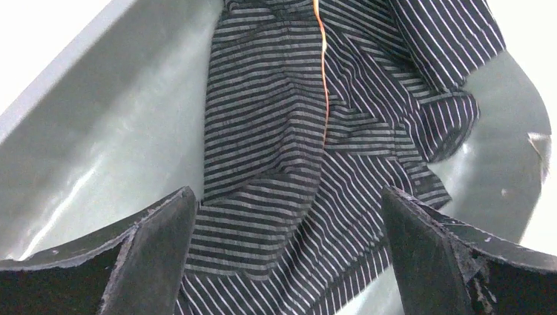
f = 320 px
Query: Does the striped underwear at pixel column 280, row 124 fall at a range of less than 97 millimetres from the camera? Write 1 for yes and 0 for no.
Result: 0
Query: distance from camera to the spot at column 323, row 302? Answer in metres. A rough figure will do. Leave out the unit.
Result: 0.21
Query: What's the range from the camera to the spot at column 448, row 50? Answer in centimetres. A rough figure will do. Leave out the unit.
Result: 19
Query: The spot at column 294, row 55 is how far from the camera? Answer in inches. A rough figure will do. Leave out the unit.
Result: 9
